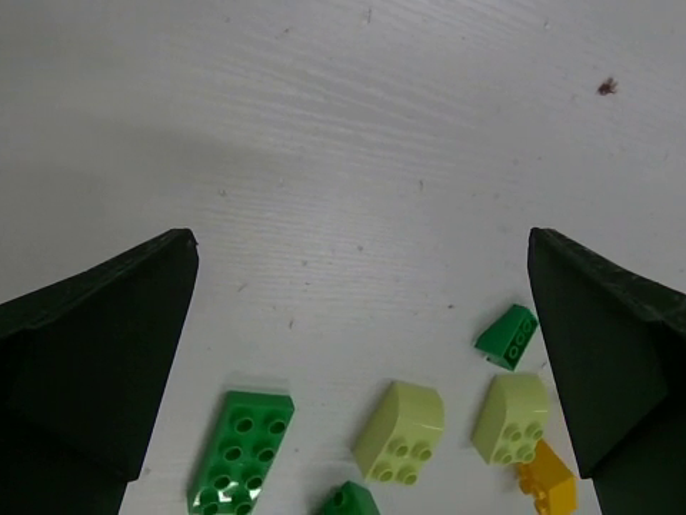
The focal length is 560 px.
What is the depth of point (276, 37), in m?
0.21
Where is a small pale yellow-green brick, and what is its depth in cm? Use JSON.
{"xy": [508, 432], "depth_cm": 31.2}
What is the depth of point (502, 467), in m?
0.35
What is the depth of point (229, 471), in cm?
26.0
